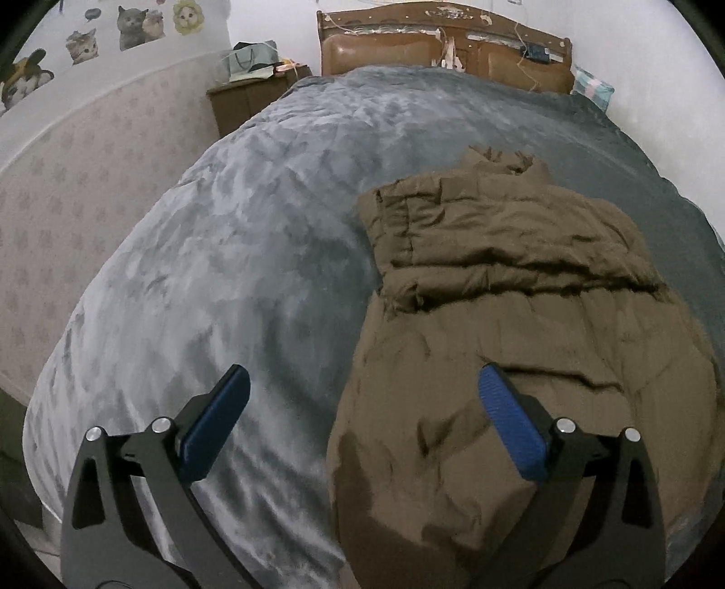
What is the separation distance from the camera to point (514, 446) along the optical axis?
2.82 inches

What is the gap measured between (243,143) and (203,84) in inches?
53.99

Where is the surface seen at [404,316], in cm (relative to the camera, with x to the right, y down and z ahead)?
(3.9, 2.2, 24.8)

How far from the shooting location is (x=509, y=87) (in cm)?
109.8

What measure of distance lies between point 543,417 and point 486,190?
298 mm

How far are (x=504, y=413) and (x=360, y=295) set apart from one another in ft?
0.715

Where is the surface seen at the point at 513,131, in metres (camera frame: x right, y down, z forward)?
(0.499, -0.528, 0.701)

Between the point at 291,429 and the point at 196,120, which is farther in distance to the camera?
the point at 196,120

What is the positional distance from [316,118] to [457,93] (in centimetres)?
73.9

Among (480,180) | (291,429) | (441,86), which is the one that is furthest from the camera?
(441,86)

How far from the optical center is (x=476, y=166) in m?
0.385

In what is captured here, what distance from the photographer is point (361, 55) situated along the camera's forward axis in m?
1.392

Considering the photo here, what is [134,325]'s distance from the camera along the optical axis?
0.850ft

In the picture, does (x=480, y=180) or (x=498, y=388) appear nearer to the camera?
(x=498, y=388)

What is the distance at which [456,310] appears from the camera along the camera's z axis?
0.824 feet

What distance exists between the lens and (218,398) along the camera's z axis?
0.084 metres

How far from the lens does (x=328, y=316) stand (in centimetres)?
27.2
